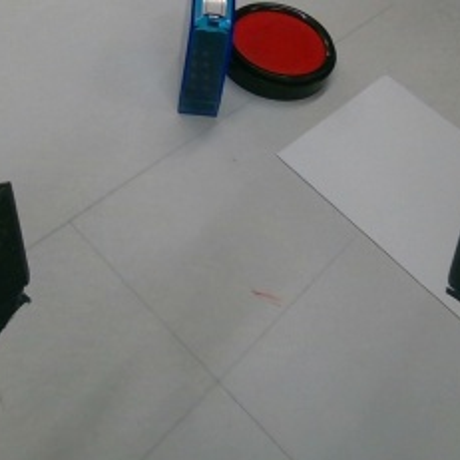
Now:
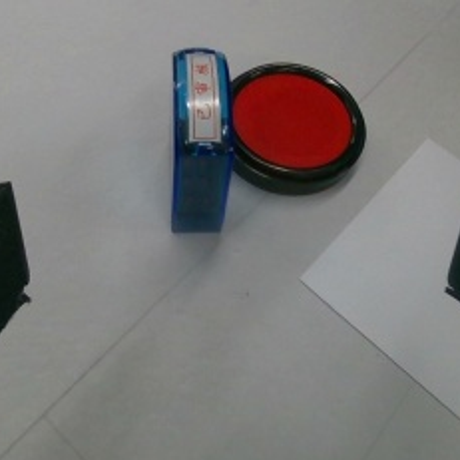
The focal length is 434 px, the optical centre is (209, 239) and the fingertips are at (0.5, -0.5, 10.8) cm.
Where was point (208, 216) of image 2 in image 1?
[207, 98]
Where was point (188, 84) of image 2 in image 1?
out of view
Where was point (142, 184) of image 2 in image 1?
[156, 78]
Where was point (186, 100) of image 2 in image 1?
out of view
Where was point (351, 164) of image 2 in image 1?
[323, 77]
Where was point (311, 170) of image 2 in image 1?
[292, 77]
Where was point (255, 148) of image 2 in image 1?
[249, 57]
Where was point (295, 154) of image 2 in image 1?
[280, 64]
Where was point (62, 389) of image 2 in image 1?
[84, 206]
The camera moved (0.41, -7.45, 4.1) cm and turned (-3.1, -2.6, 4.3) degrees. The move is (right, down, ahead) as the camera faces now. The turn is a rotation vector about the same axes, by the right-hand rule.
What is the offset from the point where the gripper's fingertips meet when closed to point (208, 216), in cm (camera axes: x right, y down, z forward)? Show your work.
Same point in image 1: (207, 98)
Lens distortion: small
Without the rotation = (207, 98) rotated by (3.1, 2.6, -4.3) degrees = (215, 71)
Shift in y = 71 - 216 = -145 px
Pixels from centre = 71 - 239 = -168 px
Depth = (focal length * move down - pixels from centre * move ahead) / shift = (434 * (-7.45) - (-168) * 4.1) / (-145) = (-3233.3 - (-688.8)) / (-145) = -2544.5 / (-145) = 17.5 cm
Right of the camera = (x - centre x) * depth / focal length = (208 - 209) * 17.5 / 434 = 0.0 cm
Down from the camera = (y - centre y) * depth / focal length = (216 - 239) * 17.5 / 434 = -0.9 cm
From the fingertips = (right, down, depth) - fingertips = (0.0, -0.9, 17.5) - (0.5, -0.5, 10.8) = (-0.5, -0.4, 6.7) cm
Would closing now pinch that exact spot? no
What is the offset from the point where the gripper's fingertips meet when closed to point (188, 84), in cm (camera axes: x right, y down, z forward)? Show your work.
Same point in image 1: out of view, so can't triangulate
Depth by eye ≈ 14.7 cm
Right of the camera = (x - centre x) * depth / focal length = (188 - 209) * 14.7 / 434 = -0.7 cm
Down from the camera = (y - centre y) * depth / focal length = (84 - 239) * 14.7 / 434 = -5.2 cm
From the fingertips = (right, down, depth) - fingertips = (-0.7, -5.2, 14.7) - (0.5, -0.5, 10.8) = (-1.2, -4.7, 3.9) cm
Would closing now pinch that exact spot? no
